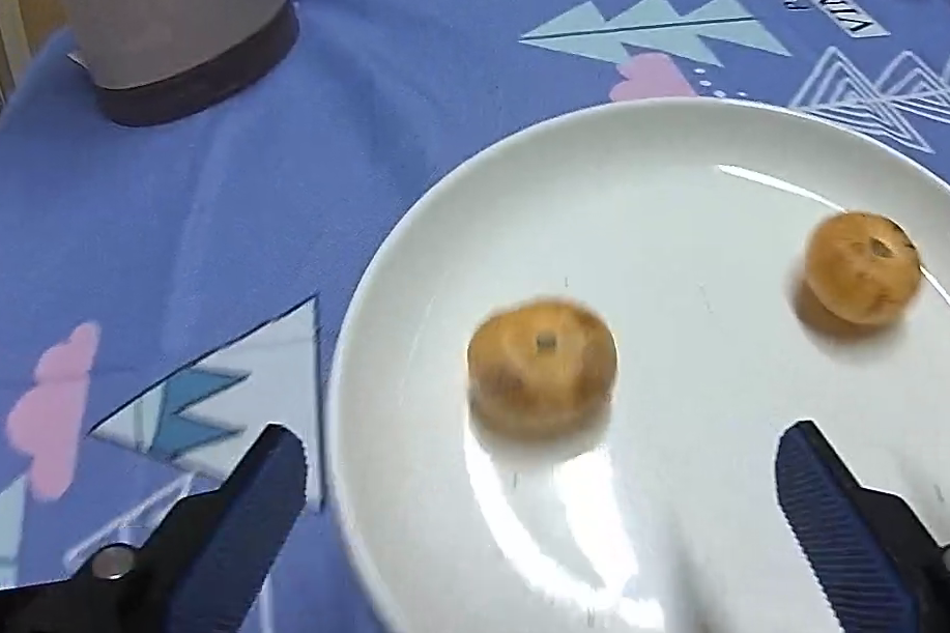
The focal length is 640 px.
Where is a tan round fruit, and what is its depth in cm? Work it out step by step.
Position in the image: (542, 362)
Endpoints: (468, 369), (616, 369)
Size in the image = 616 − 468 = 148 px
True size ≈ 4.4 cm
Distance = focal length × true size ÷ size in the image = 640 × 4.4 ÷ 148 = 19.0 cm
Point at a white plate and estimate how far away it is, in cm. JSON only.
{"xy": [617, 604], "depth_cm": 16.1}
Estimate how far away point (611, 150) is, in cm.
26.0
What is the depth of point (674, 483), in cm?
18.7
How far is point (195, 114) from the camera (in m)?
0.350
